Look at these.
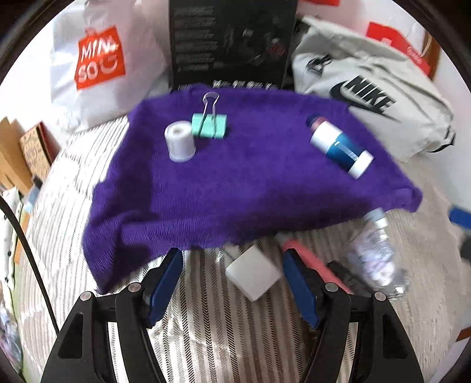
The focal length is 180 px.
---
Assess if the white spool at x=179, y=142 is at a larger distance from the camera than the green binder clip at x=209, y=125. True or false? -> false
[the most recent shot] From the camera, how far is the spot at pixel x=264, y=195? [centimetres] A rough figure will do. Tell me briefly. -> Approximately 16 centimetres.
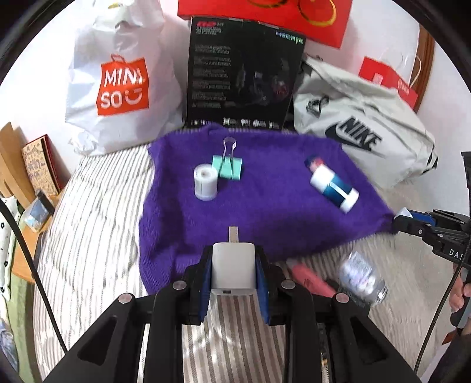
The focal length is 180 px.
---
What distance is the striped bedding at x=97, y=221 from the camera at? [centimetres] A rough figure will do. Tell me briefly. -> Roughly 19 centimetres from the viewpoint.
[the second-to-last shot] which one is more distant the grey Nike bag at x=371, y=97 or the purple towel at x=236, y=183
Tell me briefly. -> Looks like the grey Nike bag.
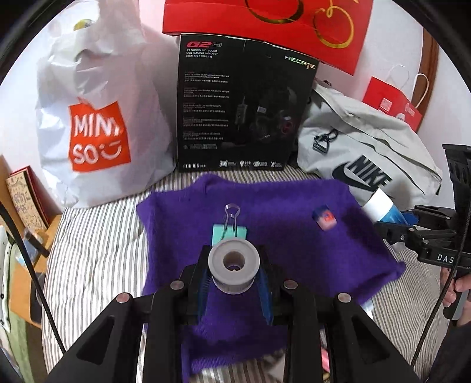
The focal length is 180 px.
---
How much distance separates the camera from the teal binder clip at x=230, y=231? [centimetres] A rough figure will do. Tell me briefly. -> Approximately 22 centimetres.
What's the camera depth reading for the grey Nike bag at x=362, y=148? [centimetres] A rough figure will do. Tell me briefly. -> Around 27 centimetres.
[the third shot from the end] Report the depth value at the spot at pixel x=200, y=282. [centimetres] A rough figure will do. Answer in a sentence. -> Its depth is about 12 centimetres.
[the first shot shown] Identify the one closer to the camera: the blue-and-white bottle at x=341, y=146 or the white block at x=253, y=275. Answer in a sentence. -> It looks like the white block is nearer.
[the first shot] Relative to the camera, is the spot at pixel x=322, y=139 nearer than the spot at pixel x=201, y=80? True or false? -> true
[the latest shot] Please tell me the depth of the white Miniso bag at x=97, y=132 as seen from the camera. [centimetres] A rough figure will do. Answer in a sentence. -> It's roughly 14 centimetres from the lens.
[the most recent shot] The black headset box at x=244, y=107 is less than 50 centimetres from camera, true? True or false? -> true
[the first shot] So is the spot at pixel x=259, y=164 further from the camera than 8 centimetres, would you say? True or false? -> true
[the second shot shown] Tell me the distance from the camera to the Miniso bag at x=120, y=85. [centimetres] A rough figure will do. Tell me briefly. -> Roughly 17 centimetres from the viewpoint.
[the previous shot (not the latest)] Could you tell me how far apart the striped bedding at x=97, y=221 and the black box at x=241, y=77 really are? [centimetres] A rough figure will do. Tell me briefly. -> 33 centimetres or so.
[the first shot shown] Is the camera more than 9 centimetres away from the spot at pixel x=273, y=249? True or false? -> true
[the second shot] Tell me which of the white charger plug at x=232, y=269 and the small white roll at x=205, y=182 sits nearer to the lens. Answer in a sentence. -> The nearer one is the white charger plug.
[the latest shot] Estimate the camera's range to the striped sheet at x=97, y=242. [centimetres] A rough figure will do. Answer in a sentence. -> The camera is 20 centimetres from the striped sheet at x=97, y=242.
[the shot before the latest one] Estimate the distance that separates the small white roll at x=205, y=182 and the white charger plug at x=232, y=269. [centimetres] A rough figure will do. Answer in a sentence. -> I get 13 centimetres.
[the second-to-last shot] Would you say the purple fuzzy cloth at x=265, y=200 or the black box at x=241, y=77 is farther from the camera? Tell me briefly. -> Looks like the black box.
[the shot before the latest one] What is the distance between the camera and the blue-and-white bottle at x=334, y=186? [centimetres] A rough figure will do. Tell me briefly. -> Roughly 23 centimetres.
